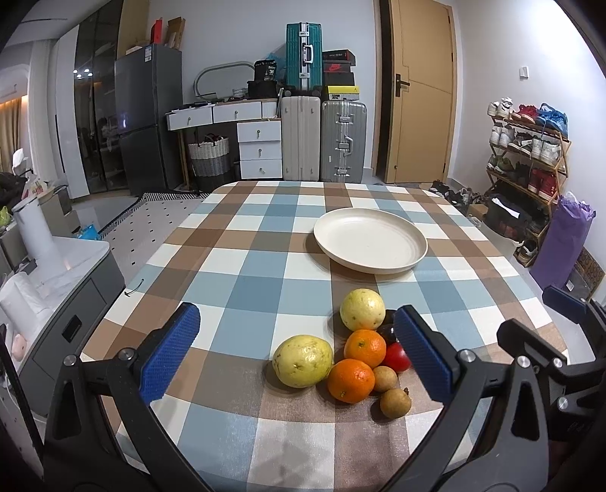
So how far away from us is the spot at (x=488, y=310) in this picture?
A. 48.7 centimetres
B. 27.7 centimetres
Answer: B. 27.7 centimetres
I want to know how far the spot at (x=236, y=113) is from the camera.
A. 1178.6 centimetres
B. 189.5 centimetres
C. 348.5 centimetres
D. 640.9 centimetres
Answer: B. 189.5 centimetres
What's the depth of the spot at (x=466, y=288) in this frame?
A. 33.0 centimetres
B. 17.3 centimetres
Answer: A. 33.0 centimetres
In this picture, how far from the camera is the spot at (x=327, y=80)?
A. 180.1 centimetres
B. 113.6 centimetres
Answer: A. 180.1 centimetres
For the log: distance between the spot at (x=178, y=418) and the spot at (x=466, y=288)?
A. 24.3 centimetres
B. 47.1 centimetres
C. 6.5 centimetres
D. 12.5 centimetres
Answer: B. 47.1 centimetres
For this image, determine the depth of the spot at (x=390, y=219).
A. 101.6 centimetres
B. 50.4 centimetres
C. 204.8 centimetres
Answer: B. 50.4 centimetres
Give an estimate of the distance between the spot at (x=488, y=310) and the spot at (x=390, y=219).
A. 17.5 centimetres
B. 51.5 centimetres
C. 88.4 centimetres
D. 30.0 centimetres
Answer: D. 30.0 centimetres
